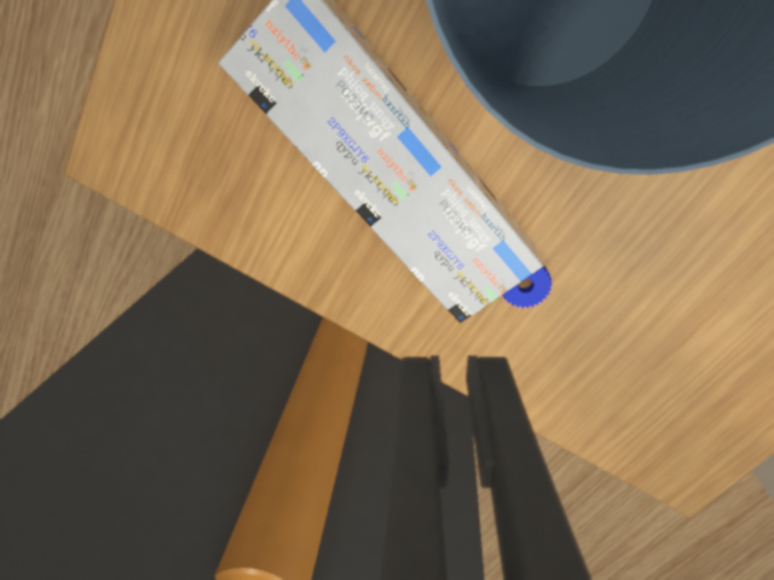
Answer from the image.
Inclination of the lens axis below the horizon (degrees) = 64 deg
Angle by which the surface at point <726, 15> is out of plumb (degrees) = 3 deg
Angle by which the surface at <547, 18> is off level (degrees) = 0 deg
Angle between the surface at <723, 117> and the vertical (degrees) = 2 deg
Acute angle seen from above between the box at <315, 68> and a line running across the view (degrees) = 48 deg
